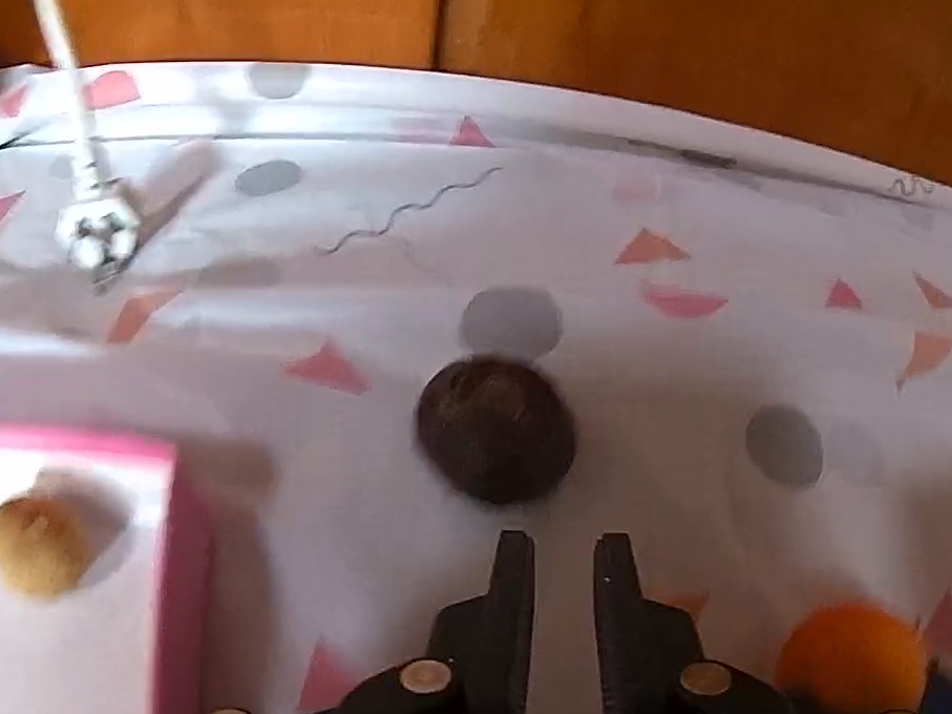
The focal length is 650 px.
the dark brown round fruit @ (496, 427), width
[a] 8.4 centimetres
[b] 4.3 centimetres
b
